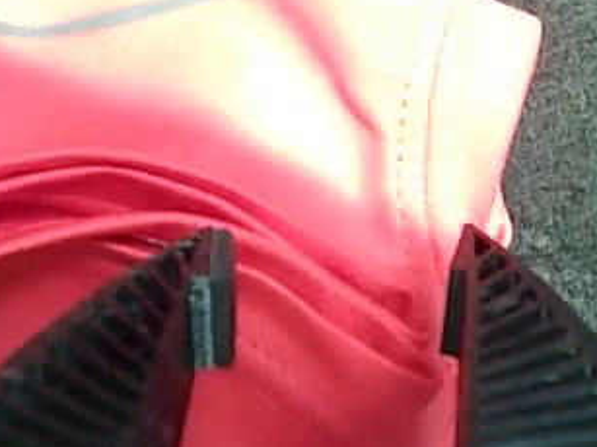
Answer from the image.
how far away is the layered red shirt at pixel (39,53) from the camera in this shot
[A] 6.8 centimeters
[B] 14.8 centimeters
B
How far back from the lens is the spot at (333,113)?
[A] 9.2 centimeters
[B] 5.6 centimeters
[C] 14.9 centimeters
C
Is the spot at (111,251) farther from the camera than the spot at (172,288), or is it the other way around?
[A] the spot at (111,251)
[B] the spot at (172,288)
A
Depth reading at the spot at (384,234)?
[A] 14.9 centimeters
[B] 9.1 centimeters
A
